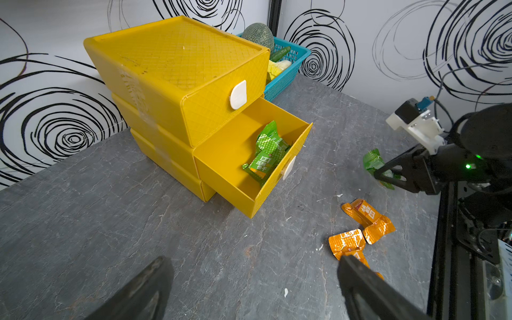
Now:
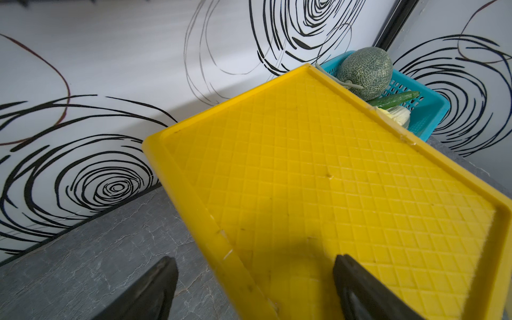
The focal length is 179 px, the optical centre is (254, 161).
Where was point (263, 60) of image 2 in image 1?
hidden
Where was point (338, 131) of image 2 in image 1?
[193, 37]
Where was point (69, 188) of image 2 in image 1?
[33, 134]
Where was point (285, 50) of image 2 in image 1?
hidden
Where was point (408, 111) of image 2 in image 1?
[289, 62]
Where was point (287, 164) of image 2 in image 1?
[162, 46]
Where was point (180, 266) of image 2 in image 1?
[133, 173]
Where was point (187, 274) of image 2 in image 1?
[139, 176]
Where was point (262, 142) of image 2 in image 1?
[150, 41]
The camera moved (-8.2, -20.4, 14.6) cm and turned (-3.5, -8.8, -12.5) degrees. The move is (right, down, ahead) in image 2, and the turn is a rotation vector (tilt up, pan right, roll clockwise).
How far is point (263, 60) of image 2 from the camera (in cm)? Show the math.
Match in image 1: hidden, so can't triangulate
Estimated depth ≈ 34.2 cm
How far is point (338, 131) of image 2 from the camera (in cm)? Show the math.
Match in image 1: (193, 37)
Lens distortion: small, but non-square pixels can throw off triangulation
Estimated depth ≈ 15.2 cm
